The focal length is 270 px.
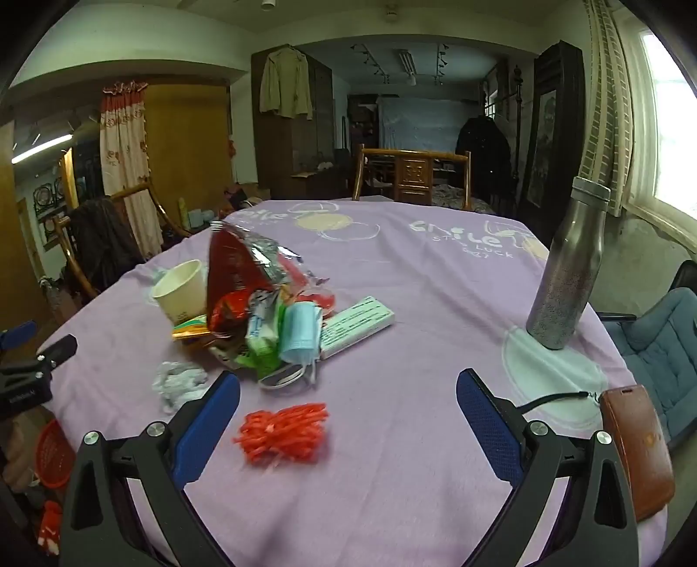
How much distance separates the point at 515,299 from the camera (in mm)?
423

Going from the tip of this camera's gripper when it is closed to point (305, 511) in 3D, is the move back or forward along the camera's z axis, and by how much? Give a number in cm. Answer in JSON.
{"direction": "forward", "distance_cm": 2.8}

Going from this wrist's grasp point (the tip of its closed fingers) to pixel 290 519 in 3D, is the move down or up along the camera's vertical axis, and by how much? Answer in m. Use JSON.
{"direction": "down", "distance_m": 0.131}

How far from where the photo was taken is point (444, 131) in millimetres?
4038

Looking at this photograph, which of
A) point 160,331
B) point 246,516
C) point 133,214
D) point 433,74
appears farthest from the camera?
point 433,74

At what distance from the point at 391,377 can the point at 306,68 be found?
2.762 metres

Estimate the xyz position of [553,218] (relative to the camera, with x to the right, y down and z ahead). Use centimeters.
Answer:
(137.5, -54.1, 138.7)

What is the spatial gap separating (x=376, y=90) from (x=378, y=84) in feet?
0.384

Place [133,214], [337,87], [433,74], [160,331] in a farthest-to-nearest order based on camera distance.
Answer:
[337,87], [433,74], [133,214], [160,331]

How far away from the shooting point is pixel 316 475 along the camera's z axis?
18.8 centimetres

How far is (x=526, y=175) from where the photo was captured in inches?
70.26

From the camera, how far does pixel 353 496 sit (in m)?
0.174

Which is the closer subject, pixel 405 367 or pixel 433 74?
pixel 405 367

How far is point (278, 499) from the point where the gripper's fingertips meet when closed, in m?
0.139

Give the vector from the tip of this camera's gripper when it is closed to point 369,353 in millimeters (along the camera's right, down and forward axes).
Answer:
(22, 33, 204)

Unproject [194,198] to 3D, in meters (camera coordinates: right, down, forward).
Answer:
(-1.489, -0.953, 2.133)

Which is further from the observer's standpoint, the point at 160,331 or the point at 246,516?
the point at 160,331

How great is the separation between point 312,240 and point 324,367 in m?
0.434

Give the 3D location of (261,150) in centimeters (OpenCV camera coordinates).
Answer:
(-88.4, -145.3, 226.6)

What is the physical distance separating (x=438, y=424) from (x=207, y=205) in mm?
2797

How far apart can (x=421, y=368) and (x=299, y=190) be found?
2611 mm

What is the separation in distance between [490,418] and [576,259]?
11.83 inches

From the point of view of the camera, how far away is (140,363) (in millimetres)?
253

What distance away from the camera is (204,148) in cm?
202.8

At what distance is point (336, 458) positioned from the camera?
8.11 inches

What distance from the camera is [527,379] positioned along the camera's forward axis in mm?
283

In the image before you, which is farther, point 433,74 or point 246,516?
point 433,74
